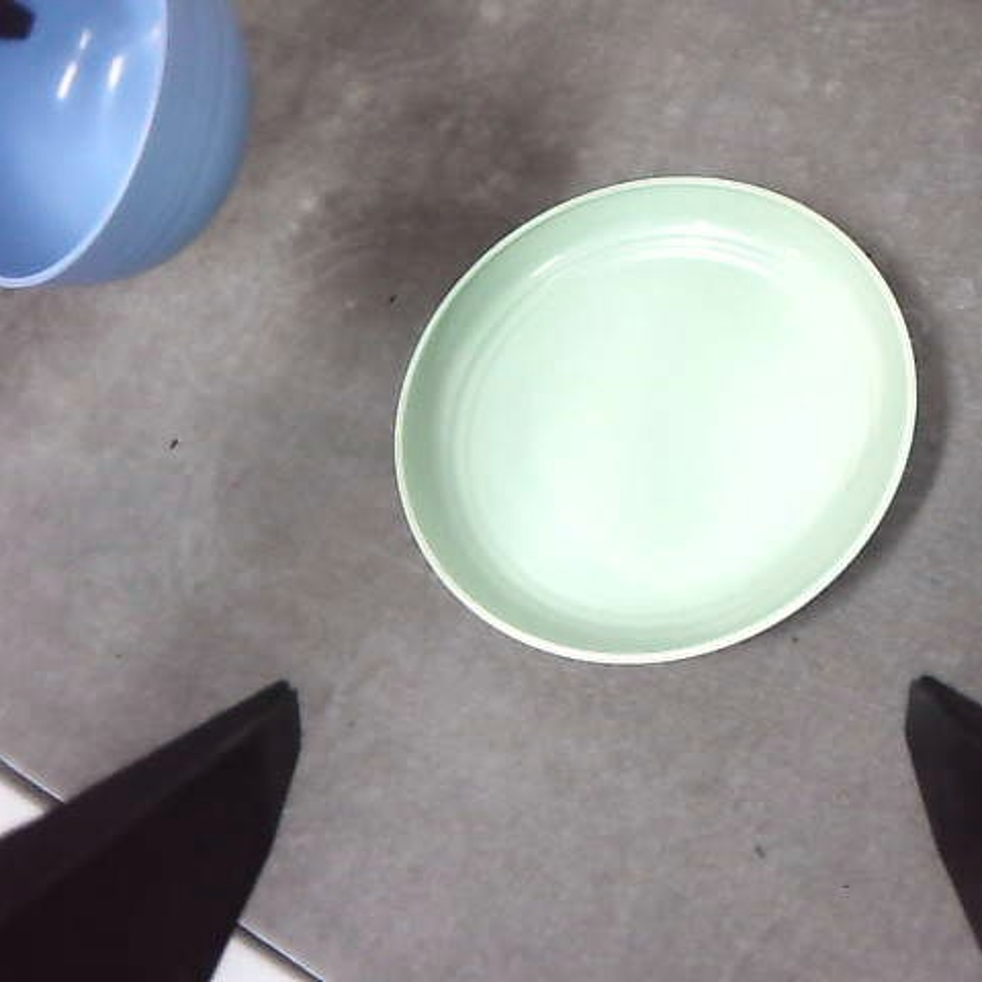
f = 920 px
[request] i wonder if the plate at pixel [657, 410] is wider than 400 mm
True or false?
[reply] false
[request] Find the depth of the bowl at pixel [88, 138].
[reply] about 339 mm
[request] Tell me how far into the scene the plate at pixel [657, 410] sits, measured from the camera.
[reply] about 369 mm
